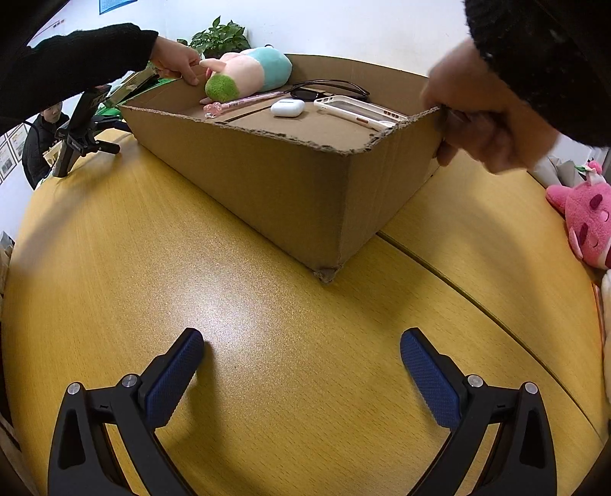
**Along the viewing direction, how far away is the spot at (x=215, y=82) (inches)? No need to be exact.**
11 in

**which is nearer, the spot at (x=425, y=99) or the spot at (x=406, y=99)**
the spot at (x=425, y=99)

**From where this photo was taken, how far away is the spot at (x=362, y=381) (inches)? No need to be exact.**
4 in

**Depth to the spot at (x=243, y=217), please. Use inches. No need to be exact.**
6 in

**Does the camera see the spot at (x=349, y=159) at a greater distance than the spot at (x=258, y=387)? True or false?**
false

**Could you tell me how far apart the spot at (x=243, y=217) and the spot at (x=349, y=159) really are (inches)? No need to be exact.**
4 in

